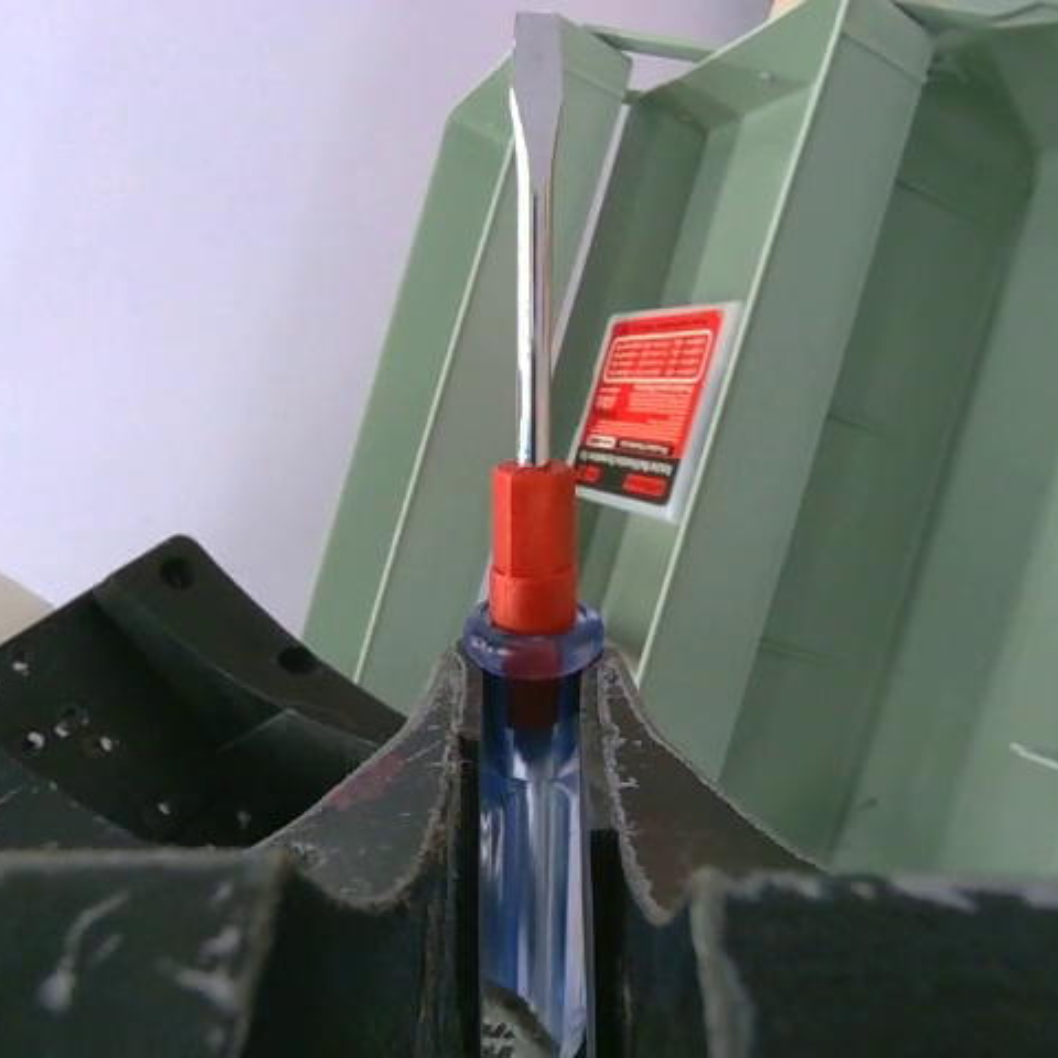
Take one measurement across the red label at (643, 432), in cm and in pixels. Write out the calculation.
Actual size ≈ 8.2 cm
Opposite edges: (621, 508), (681, 308)
Size in pixels = √((681 - 621)² + (508 - 308)²) = 209 px
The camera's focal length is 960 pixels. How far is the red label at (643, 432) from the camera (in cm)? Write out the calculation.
Distance from the camera = focal length · actual size / size in pixels = 960 · 8.2 / 209 = 37.7 cm
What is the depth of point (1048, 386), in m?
0.410
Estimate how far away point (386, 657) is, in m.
0.422
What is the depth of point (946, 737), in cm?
41.3
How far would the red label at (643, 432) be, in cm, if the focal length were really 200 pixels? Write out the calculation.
Distance from the camera = focal length · actual size / size in pixels = 200 · 8.2 / 209 = 7.8 cm
